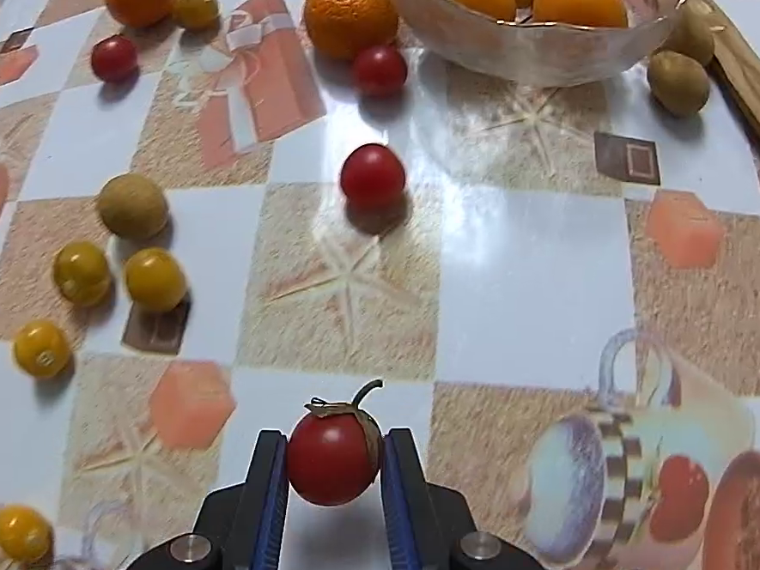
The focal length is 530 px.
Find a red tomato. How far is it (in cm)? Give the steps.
Position in the image: (370, 176)
Edges: (349, 155), (396, 202)
Apparent span = √((396 - 349)² + (202 - 155)²) = 66 px
Actual span ≈ 2.1 cm
Distance = focal length · actual span / apparent span = 530 · 2.1 / 66 = 16.9 cm
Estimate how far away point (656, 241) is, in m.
0.151
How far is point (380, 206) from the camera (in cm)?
17.4
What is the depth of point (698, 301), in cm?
14.2
